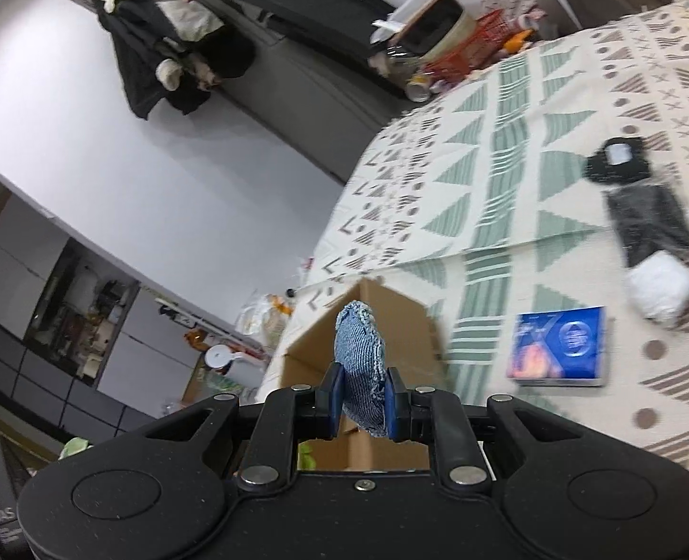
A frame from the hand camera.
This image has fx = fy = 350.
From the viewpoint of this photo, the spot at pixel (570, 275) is 24.1 centimeters away.
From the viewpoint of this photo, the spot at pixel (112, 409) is 238.5 centimeters away.
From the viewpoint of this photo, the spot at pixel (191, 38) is 90.8 centimeters away.
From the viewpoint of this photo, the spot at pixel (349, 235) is 61.9 centimeters away.
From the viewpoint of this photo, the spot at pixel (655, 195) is 16.9 centimeters away.
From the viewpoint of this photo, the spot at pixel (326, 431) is 9.2 centimeters away.
